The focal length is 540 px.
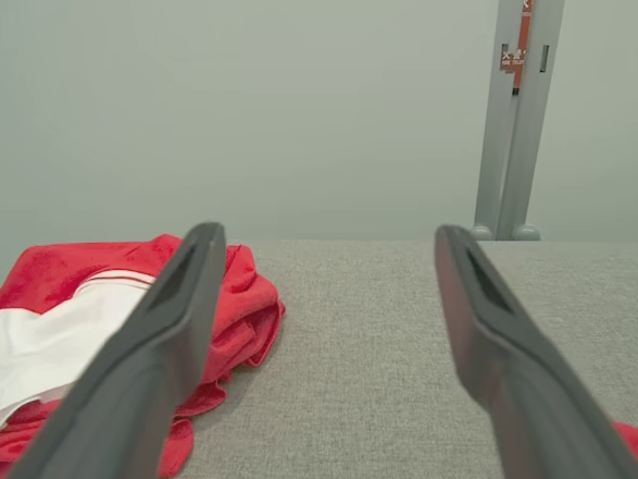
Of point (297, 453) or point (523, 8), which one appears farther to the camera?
point (523, 8)

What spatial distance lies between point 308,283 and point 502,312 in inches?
13.14

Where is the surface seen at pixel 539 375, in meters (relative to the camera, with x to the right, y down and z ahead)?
(0.031, 0.019, 0.075)

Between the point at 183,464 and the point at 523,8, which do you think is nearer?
the point at 183,464

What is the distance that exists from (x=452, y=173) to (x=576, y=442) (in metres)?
0.714

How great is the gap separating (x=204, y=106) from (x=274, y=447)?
0.546 m

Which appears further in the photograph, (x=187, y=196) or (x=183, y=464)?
(x=187, y=196)

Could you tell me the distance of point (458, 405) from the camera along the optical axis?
0.296 m

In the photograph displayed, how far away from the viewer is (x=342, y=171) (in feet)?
2.477

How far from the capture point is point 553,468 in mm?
64

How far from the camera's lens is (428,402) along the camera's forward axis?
0.299 metres

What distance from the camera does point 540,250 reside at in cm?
46.3

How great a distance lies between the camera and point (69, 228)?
2.656 ft

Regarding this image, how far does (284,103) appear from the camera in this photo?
0.713 metres

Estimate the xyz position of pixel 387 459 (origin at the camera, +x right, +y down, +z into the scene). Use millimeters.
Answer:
(34, 109, 268)

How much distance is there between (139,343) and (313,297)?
319 millimetres

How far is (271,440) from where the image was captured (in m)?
0.280
